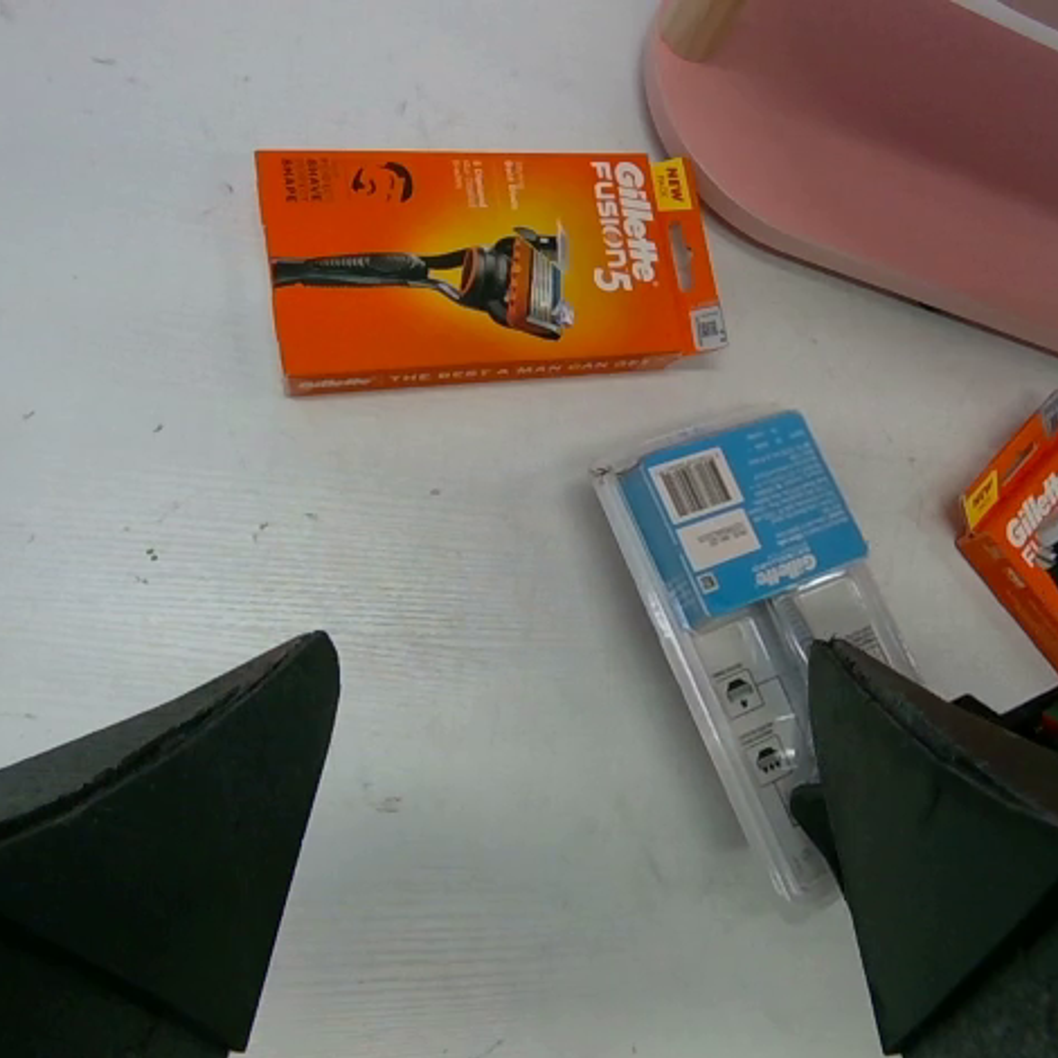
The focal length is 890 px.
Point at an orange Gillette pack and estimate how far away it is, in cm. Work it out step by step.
Location: (426, 269)
Endpoints: (270, 273), (706, 246)
Size in the image = √((706 - 270)² + (273 - 246)²) = 437 px
Real size ≈ 19.4 cm
Distance = focal length × real size / size in the image = 890 × 19.4 / 437 = 39.5 cm
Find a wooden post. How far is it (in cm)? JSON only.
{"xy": [703, 39], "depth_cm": 41.3}
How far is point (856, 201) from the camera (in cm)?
43.9
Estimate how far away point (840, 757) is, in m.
0.133
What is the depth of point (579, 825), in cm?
37.1
